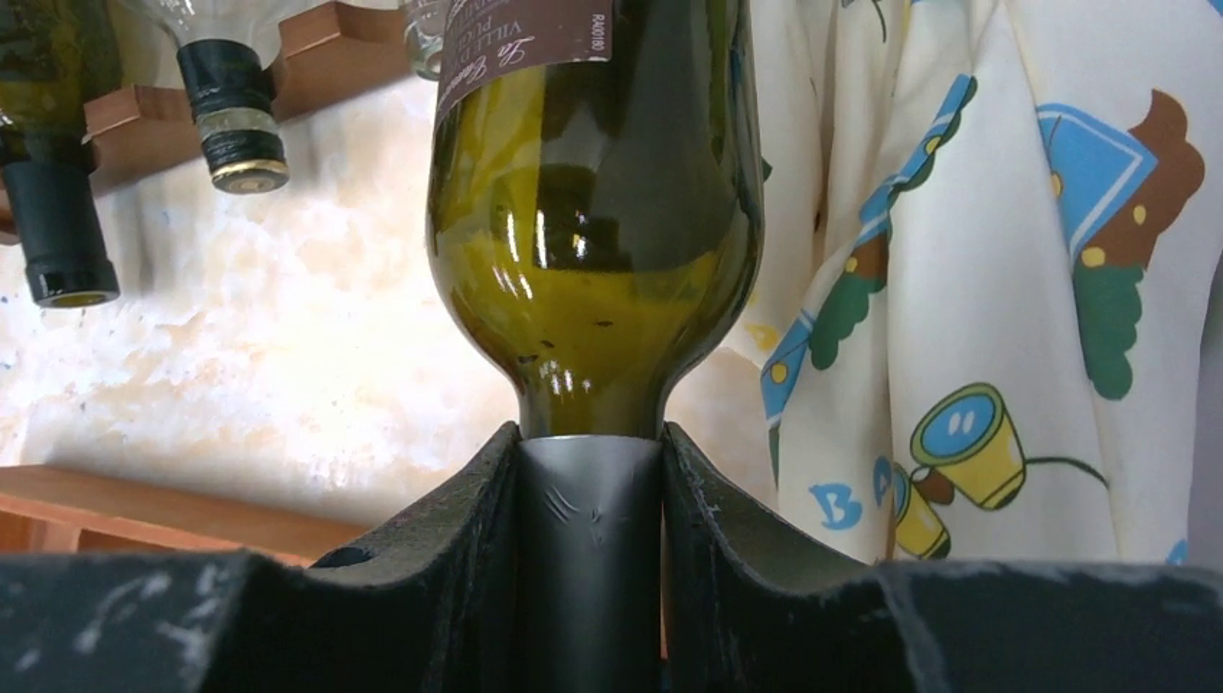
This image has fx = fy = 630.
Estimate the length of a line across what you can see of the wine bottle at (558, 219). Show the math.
Physical size ≈ 6.4 cm
Opposite edges: (429, 219), (762, 219)
Apparent size = 762 − 429 = 333 px
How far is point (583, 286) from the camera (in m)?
0.105
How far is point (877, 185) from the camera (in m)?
0.167
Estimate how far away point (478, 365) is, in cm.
25.7
